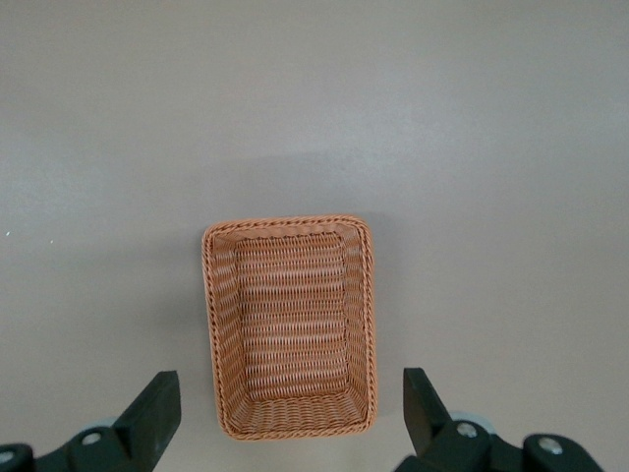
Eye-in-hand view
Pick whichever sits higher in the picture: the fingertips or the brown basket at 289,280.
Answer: the brown basket at 289,280
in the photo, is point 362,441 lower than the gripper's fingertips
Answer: yes
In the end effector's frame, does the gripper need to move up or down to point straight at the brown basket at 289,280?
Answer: down
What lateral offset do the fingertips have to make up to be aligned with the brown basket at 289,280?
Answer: left 2.9 cm
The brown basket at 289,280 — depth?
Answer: 61.1 cm
